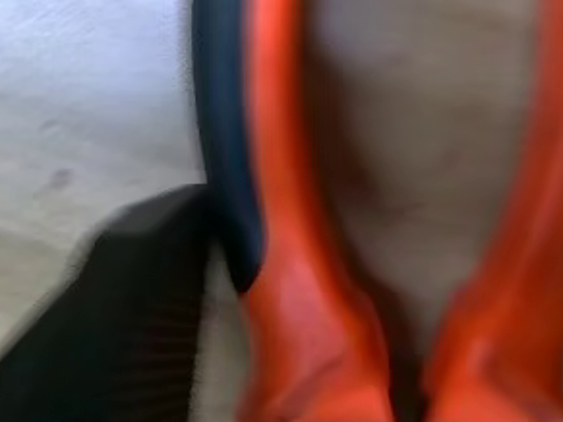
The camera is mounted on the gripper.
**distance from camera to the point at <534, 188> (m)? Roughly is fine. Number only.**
0.09

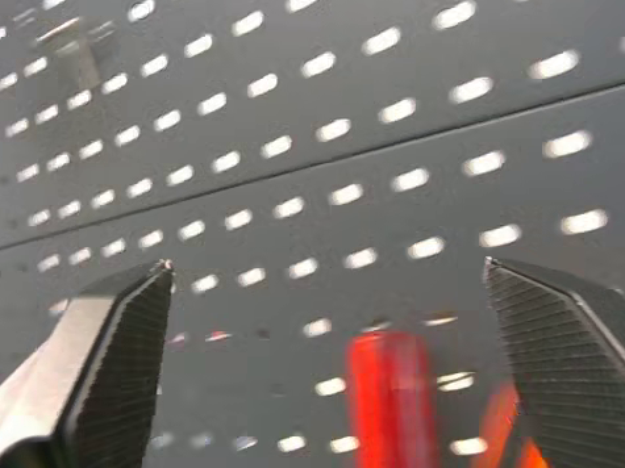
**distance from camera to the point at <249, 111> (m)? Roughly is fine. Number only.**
0.21

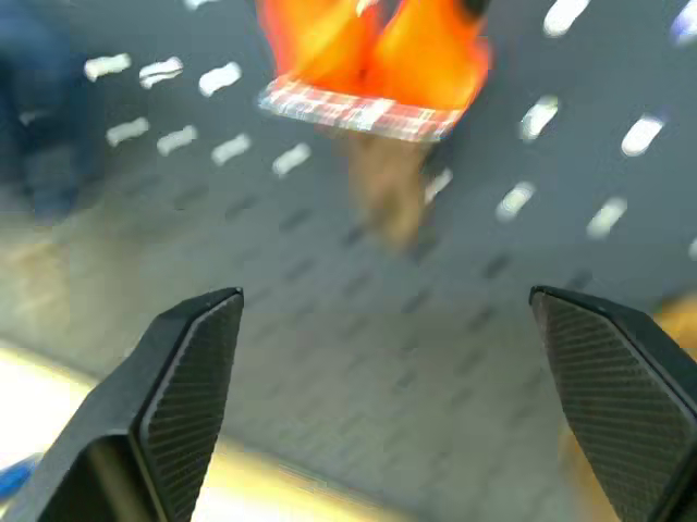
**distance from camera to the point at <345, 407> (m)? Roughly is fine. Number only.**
0.22

